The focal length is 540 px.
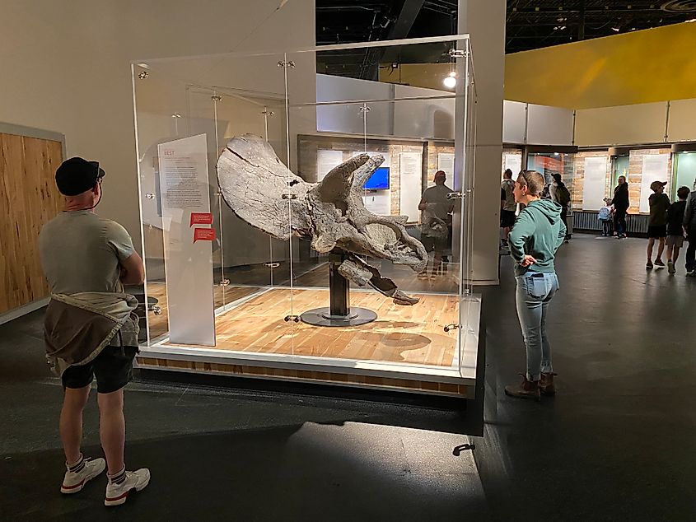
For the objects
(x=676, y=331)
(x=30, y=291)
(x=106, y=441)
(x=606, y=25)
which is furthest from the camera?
(x=606, y=25)

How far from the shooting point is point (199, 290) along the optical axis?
422 cm

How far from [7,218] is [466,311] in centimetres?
510

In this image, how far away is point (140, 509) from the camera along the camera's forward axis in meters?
2.47

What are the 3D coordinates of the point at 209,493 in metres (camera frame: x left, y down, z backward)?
(0.66, 1.11, -2.59)

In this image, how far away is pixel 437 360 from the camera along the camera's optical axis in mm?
3787

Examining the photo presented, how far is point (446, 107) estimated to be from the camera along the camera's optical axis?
4.54m

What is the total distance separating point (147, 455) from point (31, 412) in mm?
1156

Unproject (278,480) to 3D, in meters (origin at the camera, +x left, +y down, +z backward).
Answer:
(0.35, 1.10, -2.70)

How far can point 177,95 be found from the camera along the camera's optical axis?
4430 mm

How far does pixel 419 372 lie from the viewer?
11.6 feet

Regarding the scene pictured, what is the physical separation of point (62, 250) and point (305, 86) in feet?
9.31

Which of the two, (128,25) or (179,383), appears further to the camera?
(128,25)

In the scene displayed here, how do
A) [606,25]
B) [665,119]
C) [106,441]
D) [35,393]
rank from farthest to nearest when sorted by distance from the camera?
1. [606,25]
2. [665,119]
3. [35,393]
4. [106,441]

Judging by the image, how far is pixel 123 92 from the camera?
24.6 ft

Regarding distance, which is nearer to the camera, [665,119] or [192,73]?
[192,73]

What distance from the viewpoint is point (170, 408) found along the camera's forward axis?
11.7ft

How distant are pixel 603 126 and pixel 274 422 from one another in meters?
13.6

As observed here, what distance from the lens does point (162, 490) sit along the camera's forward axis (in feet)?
8.59

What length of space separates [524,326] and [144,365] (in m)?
2.77

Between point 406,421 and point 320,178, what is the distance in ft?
7.37

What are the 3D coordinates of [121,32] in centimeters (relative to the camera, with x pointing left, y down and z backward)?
(310, -313, -741)
